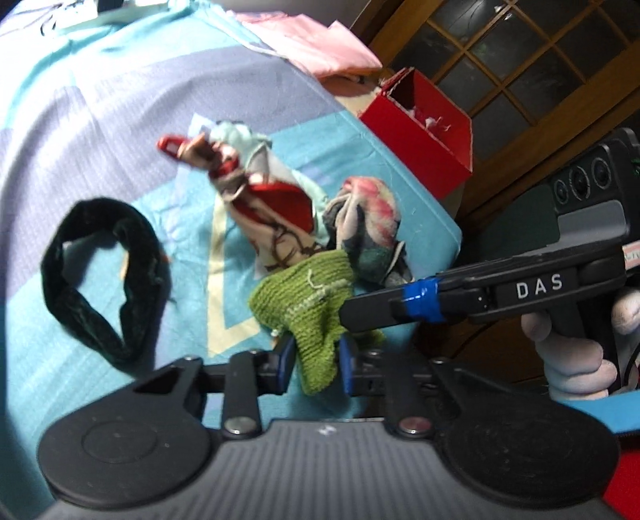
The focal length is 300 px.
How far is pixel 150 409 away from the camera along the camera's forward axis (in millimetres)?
58

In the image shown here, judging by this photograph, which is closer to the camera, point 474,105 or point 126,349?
point 126,349

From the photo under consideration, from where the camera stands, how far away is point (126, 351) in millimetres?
124

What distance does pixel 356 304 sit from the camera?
5.69 inches

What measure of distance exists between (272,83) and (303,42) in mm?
392

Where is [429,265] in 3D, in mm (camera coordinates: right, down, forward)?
(93, 0, 271)

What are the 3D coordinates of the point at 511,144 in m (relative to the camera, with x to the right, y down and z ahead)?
(0.814, -0.547, 1.072)

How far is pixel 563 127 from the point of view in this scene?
0.850m

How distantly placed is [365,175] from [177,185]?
0.174 m

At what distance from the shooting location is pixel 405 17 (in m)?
0.963

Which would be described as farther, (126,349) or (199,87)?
(199,87)

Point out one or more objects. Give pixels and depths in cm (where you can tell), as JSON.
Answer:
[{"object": "black velvet headband", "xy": [100, 275], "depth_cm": 13.5}, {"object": "red-and-cream patterned scarf", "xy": [260, 192], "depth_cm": 15.8}, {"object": "pink cloth", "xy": [315, 43]}, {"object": "red open box", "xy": [423, 124]}, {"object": "pink-and-green fuzzy sock", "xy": [371, 223], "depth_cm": 18.5}]

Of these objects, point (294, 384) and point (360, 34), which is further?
point (360, 34)

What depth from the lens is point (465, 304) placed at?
0.108 meters

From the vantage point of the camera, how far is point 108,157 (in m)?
0.160

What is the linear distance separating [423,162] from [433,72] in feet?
3.439

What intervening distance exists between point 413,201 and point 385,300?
19.5 cm

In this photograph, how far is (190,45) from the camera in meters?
0.245
